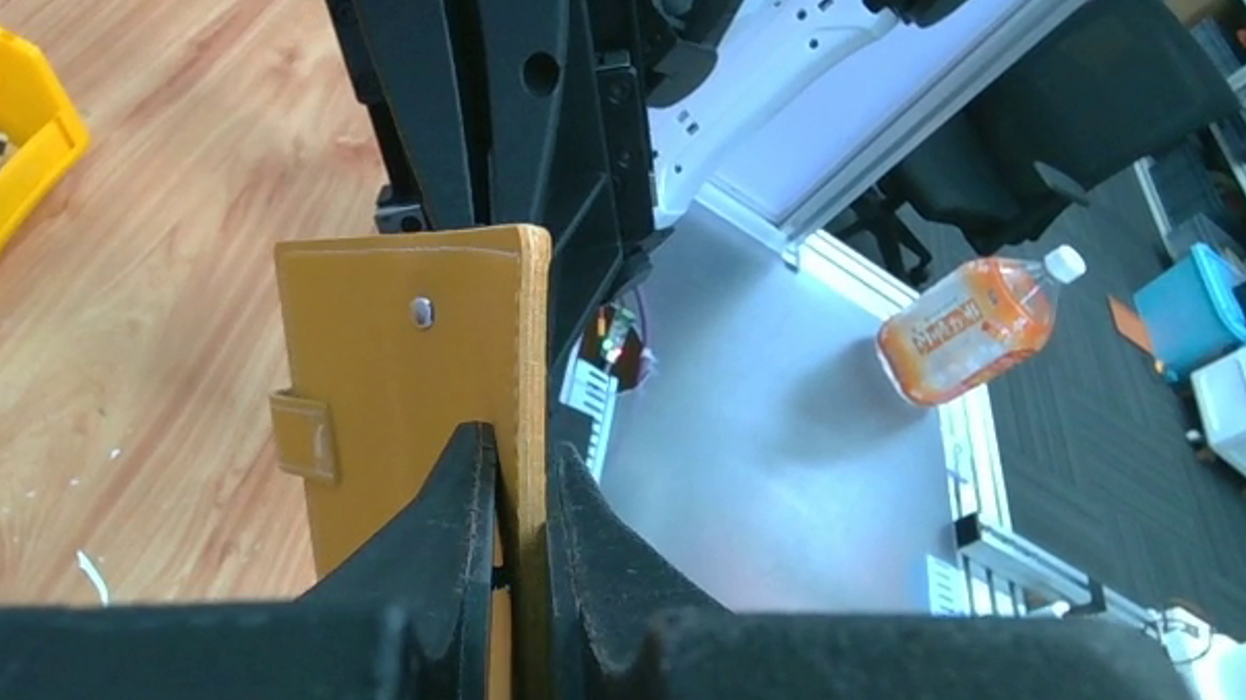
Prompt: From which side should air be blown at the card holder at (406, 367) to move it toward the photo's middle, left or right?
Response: left

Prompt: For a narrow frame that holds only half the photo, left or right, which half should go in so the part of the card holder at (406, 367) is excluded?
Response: right

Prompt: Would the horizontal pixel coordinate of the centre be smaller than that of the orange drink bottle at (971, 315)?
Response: yes

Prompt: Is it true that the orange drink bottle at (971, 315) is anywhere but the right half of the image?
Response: no

